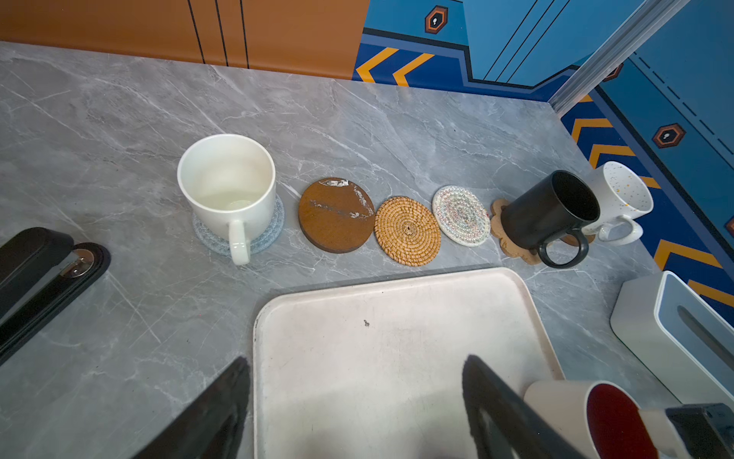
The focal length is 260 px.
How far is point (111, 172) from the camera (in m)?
0.32
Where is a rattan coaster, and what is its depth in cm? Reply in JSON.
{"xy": [406, 231], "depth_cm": 38.4}
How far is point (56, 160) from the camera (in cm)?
30.9
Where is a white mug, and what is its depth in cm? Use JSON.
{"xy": [229, 186], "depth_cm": 30.1}
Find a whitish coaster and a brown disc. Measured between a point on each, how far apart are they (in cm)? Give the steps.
Whitish coaster: pixel (460, 214), depth ≈ 42.4 cm
Brown disc: pixel (335, 217), depth ≈ 35.8 cm
Difference across the image ≈ 20.1 cm
Depth difference = 42.4 − 35.8 = 6.6 cm
Distance = √(difference across the image² + depth difference²) = √(20.1² + 6.6²) = 21.2 cm
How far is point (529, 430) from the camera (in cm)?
6.1
